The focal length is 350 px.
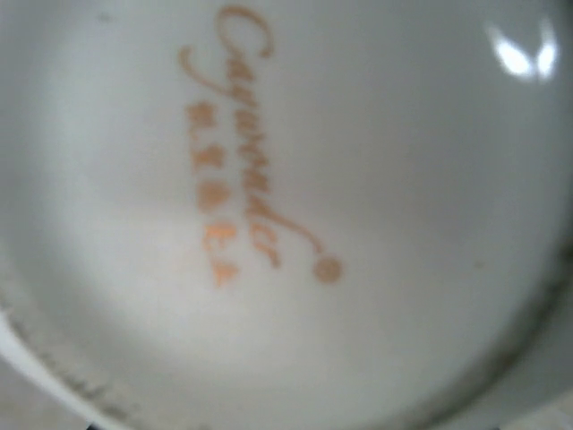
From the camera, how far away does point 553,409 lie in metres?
0.303
